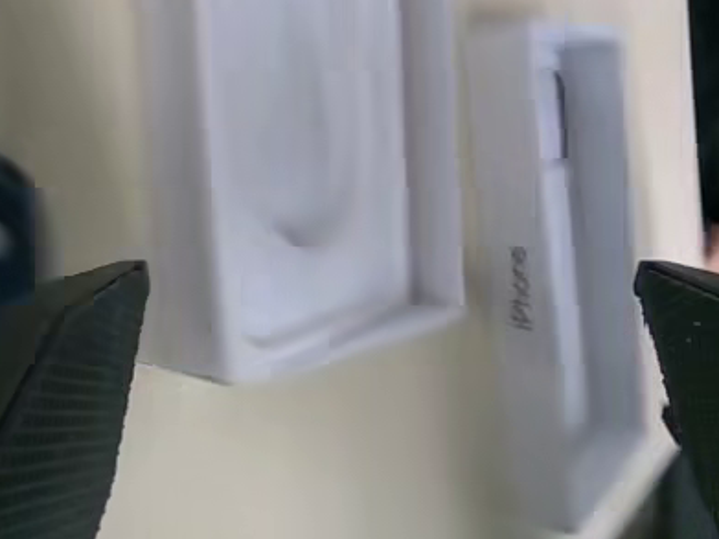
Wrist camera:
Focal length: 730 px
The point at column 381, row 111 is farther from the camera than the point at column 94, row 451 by 4.8 inches.
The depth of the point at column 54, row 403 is 2.7 inches.
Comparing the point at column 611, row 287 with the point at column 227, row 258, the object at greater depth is the point at column 611, row 287.
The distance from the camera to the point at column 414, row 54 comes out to 8.5 inches.
